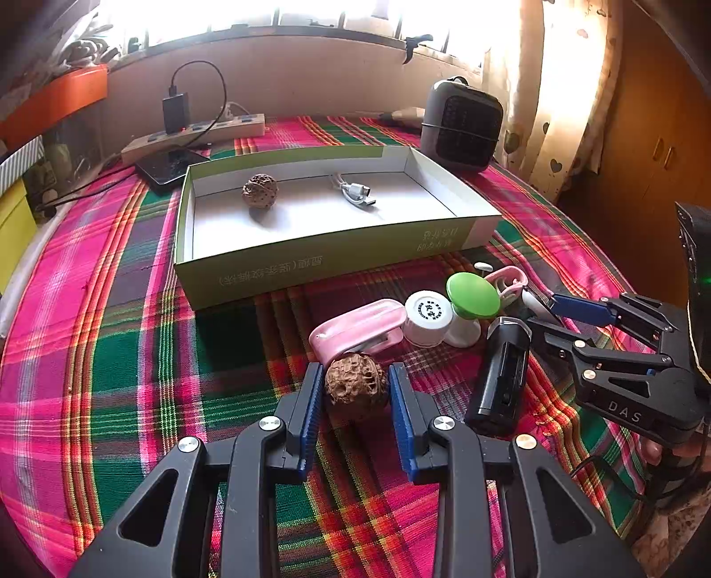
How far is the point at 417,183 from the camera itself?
11.32 inches

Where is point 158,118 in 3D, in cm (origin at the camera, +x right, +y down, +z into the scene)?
(-40.2, -37.2, 35.1)

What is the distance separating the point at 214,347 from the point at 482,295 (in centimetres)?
14.7

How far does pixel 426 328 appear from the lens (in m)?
0.135

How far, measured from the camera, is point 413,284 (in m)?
0.180

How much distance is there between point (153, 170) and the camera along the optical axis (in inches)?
9.54

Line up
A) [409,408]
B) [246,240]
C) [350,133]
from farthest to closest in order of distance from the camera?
[350,133] → [246,240] → [409,408]

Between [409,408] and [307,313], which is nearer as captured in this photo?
[409,408]

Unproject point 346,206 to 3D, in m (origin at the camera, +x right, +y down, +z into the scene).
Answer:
(-0.008, -0.083, 0.230)

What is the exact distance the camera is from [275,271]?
0.484 ft

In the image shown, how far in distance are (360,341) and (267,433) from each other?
6.1 cm

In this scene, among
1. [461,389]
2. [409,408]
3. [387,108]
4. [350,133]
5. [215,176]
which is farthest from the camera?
[387,108]

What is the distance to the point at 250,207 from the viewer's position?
212 mm

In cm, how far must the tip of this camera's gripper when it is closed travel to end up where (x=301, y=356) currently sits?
2.9

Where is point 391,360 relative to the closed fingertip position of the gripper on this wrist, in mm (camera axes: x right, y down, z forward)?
(19, -4, 10)

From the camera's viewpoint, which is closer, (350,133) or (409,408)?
(409,408)

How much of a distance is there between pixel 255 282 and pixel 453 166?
33.1 centimetres

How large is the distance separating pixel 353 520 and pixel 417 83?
0.767 metres

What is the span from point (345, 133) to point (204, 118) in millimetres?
305

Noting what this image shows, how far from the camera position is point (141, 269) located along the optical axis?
0.155 m

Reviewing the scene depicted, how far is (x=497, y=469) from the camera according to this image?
6.2cm

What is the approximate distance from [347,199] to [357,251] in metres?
0.095

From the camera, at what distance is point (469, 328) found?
0.497ft

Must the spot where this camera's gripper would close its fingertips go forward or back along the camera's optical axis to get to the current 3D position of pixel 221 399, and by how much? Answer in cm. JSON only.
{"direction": "back", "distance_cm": 1.8}

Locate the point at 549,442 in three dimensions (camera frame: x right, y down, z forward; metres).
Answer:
(0.109, 0.079, 0.111)

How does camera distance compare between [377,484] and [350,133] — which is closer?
[377,484]

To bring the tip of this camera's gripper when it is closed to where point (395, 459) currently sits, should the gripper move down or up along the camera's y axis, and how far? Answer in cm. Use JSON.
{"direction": "down", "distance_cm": 3.5}
